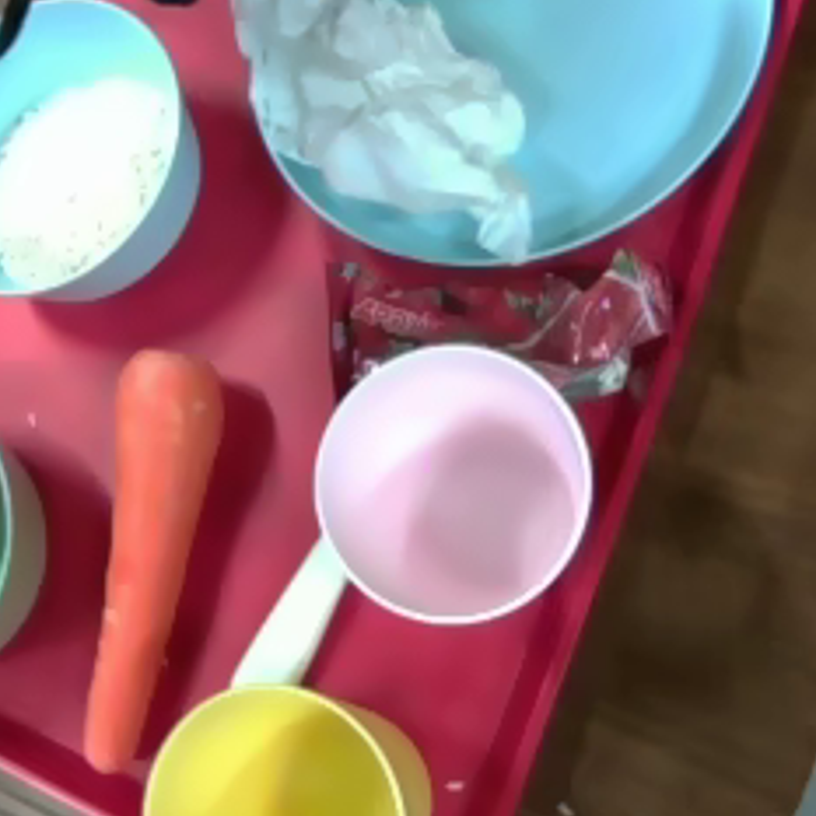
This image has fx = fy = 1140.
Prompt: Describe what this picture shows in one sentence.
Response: A red tray on or above a brown wood-look surface holds a carrot, a red wrapper, a white handle-like object, crumpled white material in a blue dish, and several pastel and yellow cups or bowls.

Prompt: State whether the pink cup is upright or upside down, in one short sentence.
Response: The pink cup is upright.

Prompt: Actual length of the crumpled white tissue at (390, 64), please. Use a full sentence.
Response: Based on the photo, the length of the crumpled white tissue at (390, 64) is estimated at 0.110m.

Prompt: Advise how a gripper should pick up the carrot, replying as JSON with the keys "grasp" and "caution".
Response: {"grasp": "Close the jaws across the carrot's narrow width, near the middle of its length and a little towards the thick end.", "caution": "Grip firmly enough to stop it rolling or slipping, and avoid knocking the nearby cups."}

